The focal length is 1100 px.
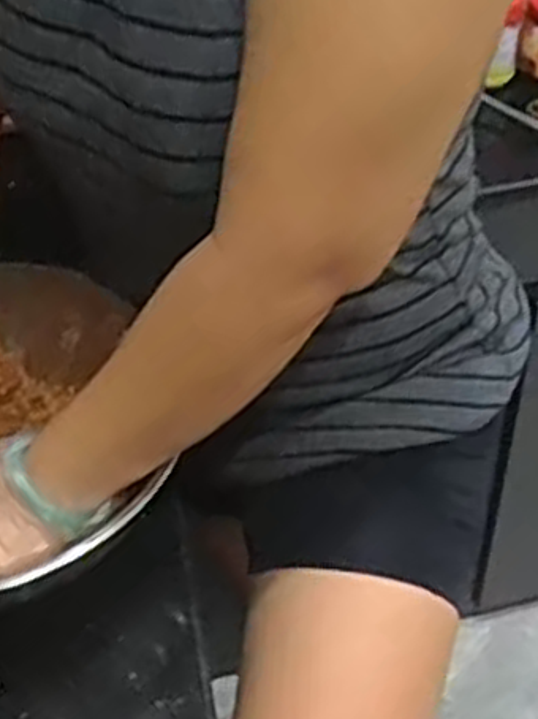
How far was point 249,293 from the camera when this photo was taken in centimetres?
63.2

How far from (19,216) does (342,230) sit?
0.424 meters

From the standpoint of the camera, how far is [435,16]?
0.556 metres

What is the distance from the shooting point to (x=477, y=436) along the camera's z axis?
0.801 meters

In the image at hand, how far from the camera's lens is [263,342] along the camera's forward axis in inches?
26.09

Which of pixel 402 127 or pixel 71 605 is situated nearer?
pixel 402 127

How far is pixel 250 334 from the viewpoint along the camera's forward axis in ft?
2.149

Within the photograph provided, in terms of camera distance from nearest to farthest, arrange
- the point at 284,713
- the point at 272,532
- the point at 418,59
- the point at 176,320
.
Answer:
the point at 418,59 → the point at 176,320 → the point at 284,713 → the point at 272,532

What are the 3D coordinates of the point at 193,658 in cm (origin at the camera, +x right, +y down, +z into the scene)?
(-5.1, 20.0, 72.6)

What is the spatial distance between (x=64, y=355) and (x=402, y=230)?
14.51 inches

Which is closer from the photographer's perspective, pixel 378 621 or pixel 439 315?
pixel 378 621

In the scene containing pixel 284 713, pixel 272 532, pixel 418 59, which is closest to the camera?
pixel 418 59

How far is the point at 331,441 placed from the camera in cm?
79.2

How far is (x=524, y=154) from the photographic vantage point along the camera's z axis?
4.025 feet

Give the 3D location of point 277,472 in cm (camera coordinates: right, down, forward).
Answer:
(0.7, 8.7, 83.9)

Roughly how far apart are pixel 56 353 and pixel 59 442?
232 millimetres

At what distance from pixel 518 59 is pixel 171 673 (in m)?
0.831

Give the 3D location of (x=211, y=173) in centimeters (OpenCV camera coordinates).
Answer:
(-3.3, -10.4, 63.6)

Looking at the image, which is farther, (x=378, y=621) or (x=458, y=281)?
(x=458, y=281)

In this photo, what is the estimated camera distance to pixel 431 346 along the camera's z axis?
0.789 metres

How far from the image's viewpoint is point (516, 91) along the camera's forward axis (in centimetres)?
120.5

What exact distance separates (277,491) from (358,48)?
1.294ft

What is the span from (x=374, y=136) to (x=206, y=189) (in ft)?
0.376
